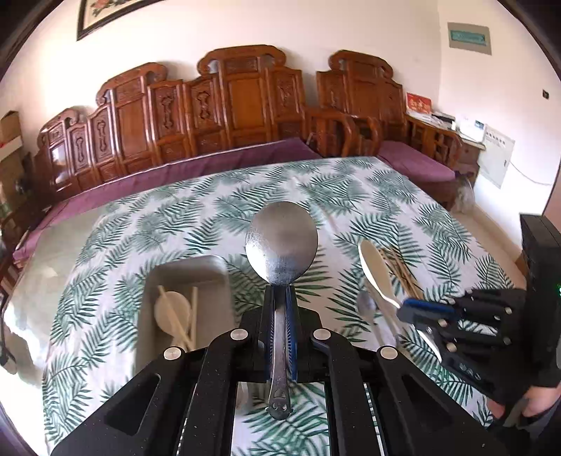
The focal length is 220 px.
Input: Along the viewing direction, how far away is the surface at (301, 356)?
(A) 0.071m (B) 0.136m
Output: A
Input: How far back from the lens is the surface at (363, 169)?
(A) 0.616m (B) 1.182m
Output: A
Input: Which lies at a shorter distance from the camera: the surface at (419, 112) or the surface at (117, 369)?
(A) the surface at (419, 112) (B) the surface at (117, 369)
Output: B
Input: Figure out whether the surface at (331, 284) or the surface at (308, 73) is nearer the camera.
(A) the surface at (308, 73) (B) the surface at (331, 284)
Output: B
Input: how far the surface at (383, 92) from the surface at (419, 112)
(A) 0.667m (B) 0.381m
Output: B
